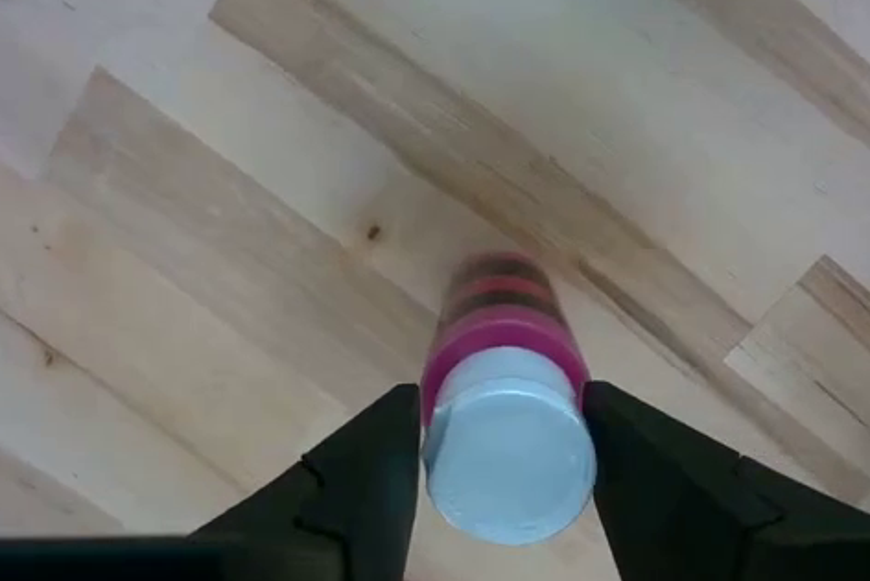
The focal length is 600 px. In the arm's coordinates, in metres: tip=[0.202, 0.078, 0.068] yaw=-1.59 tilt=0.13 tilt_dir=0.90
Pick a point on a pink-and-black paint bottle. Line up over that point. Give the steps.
Pink-and-black paint bottle: pixel (505, 399)
Going straight down, the gripper lands at: (515, 415)
Gap right in the image ≈ -0.001 m
Gap up in the image ≈ 0.011 m
Image right, in the arm's axes = (cos(yaw), sin(yaw)) = (cos(-1.59), sin(-1.59)) = (-0.019, -1.000)
Image up, in the arm's axes = (-sin(yaw), cos(yaw)) = (1.000, -0.019)
Move = gap right × image right + gap up × image up = -0.001 × (-0.019, -1.000) + 0.011 × (1.000, -0.019) = (0.011, 0.001) m
Target = tip + move = (0.202, 0.078) + (0.011, 0.001) = (0.213, 0.079) m
Distance to move = √(0.011² + 0.001²) = 0.011 m
Already lined up (within 0.02 m)? 0.011 < 0.02, so yes
